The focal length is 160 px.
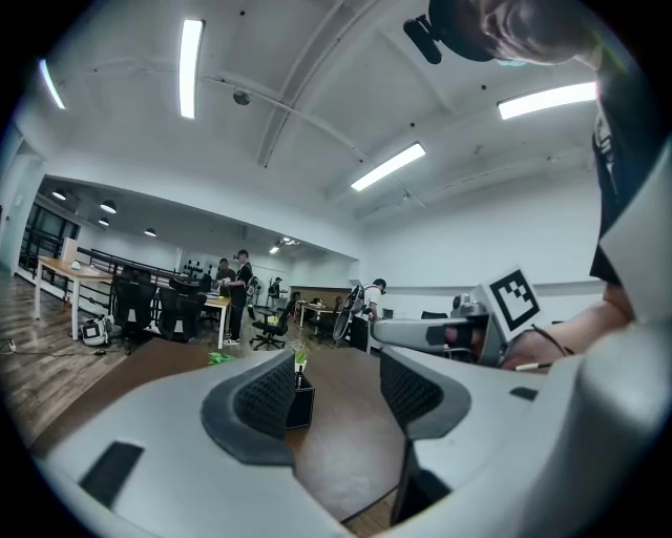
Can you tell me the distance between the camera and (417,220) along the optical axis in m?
3.088

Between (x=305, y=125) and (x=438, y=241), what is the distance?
3028mm

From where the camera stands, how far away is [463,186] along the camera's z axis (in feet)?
7.229

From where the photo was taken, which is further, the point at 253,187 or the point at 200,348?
the point at 253,187

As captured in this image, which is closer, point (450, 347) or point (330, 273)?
point (450, 347)

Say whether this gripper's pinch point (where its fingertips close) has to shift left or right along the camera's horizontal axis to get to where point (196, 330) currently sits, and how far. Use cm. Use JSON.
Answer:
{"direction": "left", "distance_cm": 178.8}

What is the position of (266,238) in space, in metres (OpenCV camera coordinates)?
(-2.532, -1.084, 5.227)

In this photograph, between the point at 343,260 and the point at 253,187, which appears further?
the point at 343,260

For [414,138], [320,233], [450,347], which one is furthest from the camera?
[320,233]

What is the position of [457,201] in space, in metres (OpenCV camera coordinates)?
(2.235, -1.273, 2.435)

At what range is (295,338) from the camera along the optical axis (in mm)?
3617

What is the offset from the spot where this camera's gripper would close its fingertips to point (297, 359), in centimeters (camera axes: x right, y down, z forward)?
(-18.4, 34.1, 50.9)

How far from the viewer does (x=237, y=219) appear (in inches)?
97.88

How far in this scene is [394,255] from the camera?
11.187 feet

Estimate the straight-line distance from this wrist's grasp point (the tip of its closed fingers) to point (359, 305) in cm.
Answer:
251.1

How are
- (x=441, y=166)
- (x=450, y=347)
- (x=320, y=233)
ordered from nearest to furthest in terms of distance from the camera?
(x=450, y=347) → (x=441, y=166) → (x=320, y=233)

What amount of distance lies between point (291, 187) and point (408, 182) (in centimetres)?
239.0

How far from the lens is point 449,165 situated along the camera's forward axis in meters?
2.013

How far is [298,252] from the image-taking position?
19.797 feet

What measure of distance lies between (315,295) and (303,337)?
182.7 cm

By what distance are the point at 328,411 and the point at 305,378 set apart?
15.3cm

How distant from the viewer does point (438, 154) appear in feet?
6.255

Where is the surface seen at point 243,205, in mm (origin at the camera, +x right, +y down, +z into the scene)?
(-1751, -1168, 2546)

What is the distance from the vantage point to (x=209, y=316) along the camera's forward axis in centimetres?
320.1

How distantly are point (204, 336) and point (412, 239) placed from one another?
4.542 metres

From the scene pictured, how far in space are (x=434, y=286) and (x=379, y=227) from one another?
6.607ft

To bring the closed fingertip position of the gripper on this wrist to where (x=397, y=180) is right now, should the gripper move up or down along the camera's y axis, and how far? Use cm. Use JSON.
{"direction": "up", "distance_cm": 155.4}
